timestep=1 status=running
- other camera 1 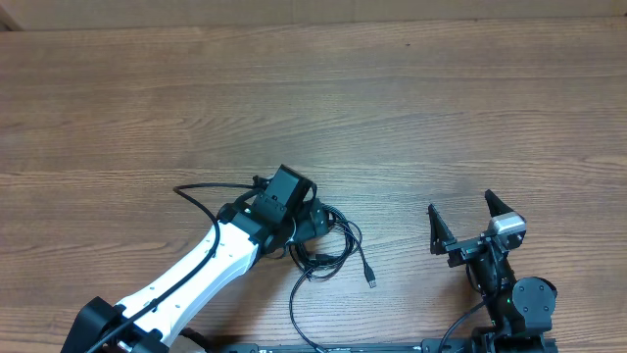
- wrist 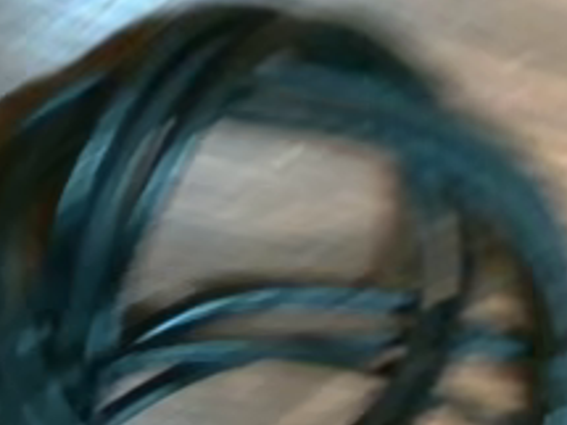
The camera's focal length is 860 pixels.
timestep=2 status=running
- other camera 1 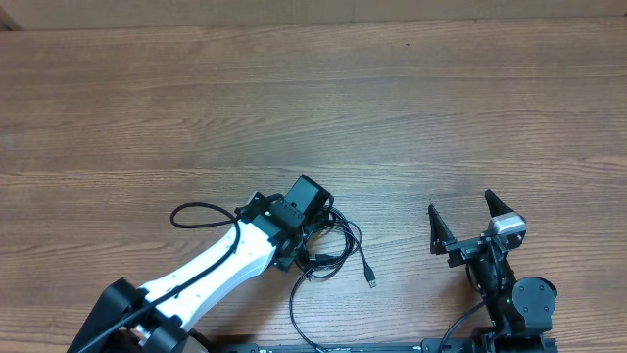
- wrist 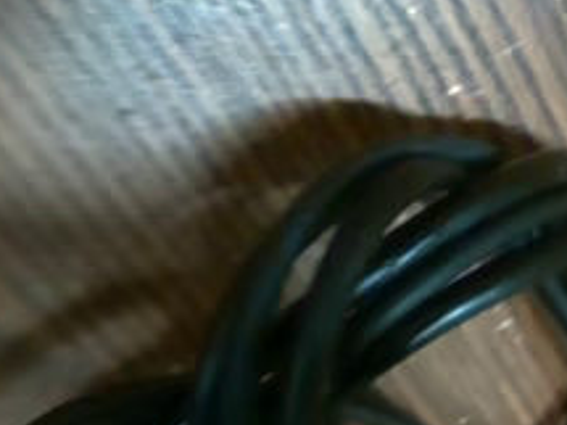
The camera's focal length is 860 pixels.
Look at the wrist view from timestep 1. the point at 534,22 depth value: 161mm.
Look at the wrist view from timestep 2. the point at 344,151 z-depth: 124mm.
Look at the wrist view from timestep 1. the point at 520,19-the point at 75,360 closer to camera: The point at 75,360.
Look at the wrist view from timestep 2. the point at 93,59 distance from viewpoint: 108mm.
